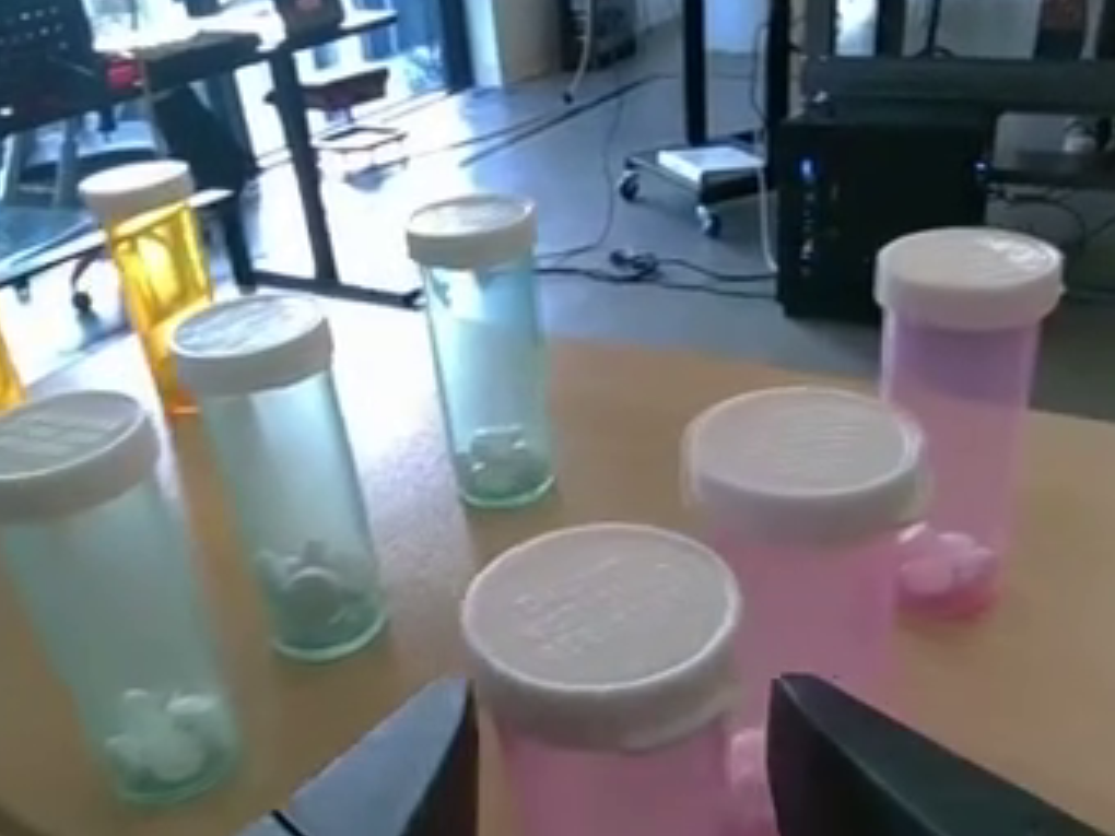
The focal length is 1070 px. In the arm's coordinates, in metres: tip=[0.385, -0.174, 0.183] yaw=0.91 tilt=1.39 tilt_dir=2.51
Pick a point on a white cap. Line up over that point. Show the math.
White cap: pixel (601, 604)
Where the gripper would land: (643, 716)
Offset right in the image ≈ -0.003 m
Offset up in the image ≈ 0.005 m
Image right, in the arm's axes = (cos(yaw), sin(yaw)) = (cos(0.91), sin(0.91)) = (0.614, 0.790)
Image up, in the arm's axes = (-sin(yaw), cos(yaw)) = (-0.790, 0.614)
Move = offset right × image right + offset up × image up = -0.003 × (0.614, 0.790) + 0.005 × (-0.790, 0.614) = (-0.006, 0.001) m
Target = tip + move = (0.385, -0.174) + (-0.006, 0.001) = (0.379, -0.173) m
Length of the move = √((-0.006)² + 0.001²) = 0.006 m
Lined up before the move (within 0.02 m)? 0.006 < 0.02, so yes
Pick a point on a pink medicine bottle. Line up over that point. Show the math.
Pink medicine bottle: pixel (805, 454)
Where the gripper would land: (643, 716)
Offset right in the image ≈ 0.020 m
Offset up in the image ≈ 0.020 m
Image right, in the arm's axes = (cos(yaw), sin(yaw)) = (cos(0.91), sin(0.91)) = (0.614, 0.790)
Image up, in the arm's axes = (-sin(yaw), cos(yaw)) = (-0.790, 0.614)
Move = offset right × image right + offset up × image up = 0.020 × (0.614, 0.790) + 0.020 × (-0.790, 0.614) = (-0.004, 0.028) m
Target = tip + move = (0.385, -0.174) + (-0.004, 0.028) = (0.381, -0.146) m
Length of the move = √((-0.004)² + 0.028²) = 0.028 m
Lined up before the move (within 0.02 m)? 0.028 ≥ 0.02, so no
